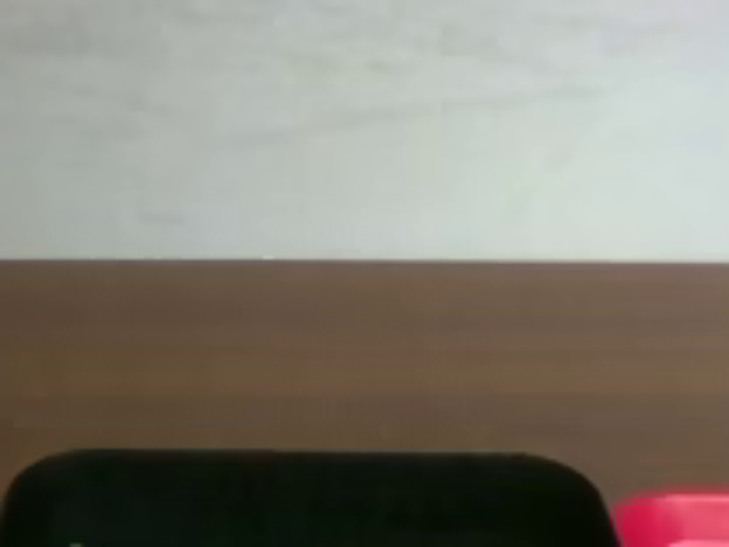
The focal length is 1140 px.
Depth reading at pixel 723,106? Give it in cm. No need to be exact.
63
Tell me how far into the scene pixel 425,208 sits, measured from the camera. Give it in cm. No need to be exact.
63
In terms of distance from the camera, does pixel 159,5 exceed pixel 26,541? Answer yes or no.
yes
